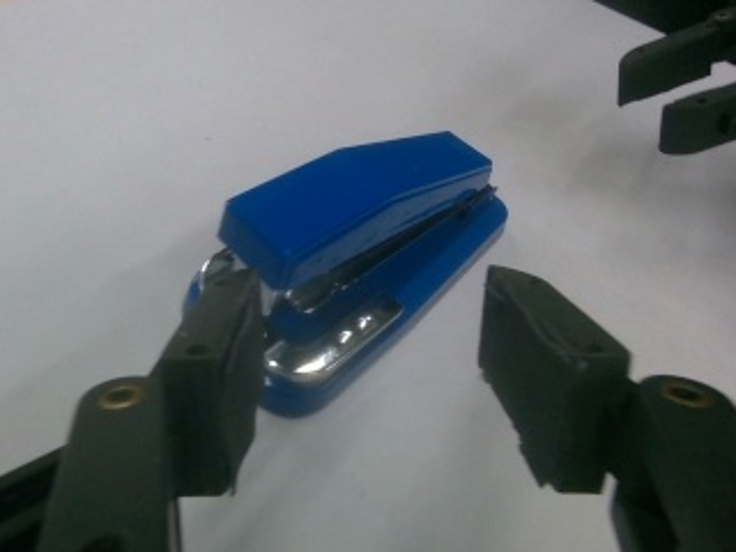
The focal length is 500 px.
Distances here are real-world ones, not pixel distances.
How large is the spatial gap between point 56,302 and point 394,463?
0.11 m

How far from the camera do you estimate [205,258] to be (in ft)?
0.57

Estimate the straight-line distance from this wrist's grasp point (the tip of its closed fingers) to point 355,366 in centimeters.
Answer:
4.2

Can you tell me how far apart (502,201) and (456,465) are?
132 millimetres

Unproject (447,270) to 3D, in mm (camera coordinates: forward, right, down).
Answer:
(187, 29, -2)

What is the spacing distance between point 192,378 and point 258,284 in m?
0.04

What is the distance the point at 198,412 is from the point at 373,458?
0.278 feet

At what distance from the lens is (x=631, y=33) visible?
1.422ft

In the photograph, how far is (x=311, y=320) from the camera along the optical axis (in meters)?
0.14

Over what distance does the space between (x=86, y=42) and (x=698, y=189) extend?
33.2 centimetres

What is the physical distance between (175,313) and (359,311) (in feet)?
0.19

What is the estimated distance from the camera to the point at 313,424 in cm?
14.5

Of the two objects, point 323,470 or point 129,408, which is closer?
point 129,408

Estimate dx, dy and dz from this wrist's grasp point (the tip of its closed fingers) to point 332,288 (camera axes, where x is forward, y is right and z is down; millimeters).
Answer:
(31, -10, -4)

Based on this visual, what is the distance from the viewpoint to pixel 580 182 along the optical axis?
26.4 centimetres

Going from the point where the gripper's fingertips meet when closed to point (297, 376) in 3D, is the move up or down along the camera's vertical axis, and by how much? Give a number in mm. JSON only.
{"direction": "down", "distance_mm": 20}

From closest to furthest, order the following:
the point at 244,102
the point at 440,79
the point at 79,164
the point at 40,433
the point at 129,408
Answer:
the point at 129,408, the point at 40,433, the point at 79,164, the point at 244,102, the point at 440,79

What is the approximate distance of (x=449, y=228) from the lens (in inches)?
7.75

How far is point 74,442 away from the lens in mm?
57

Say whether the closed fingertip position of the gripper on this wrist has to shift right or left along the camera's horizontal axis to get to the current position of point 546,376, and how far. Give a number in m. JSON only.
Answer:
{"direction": "right", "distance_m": 0.028}

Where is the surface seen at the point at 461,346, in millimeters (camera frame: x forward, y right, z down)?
(178, 32, 25)

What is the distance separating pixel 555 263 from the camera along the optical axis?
0.718 ft

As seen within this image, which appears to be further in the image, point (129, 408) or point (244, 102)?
point (244, 102)

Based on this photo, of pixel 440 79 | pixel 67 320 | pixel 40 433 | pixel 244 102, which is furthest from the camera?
pixel 440 79

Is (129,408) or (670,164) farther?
(670,164)

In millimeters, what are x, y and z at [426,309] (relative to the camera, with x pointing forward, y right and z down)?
(181, 20, 12)

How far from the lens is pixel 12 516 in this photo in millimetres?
58
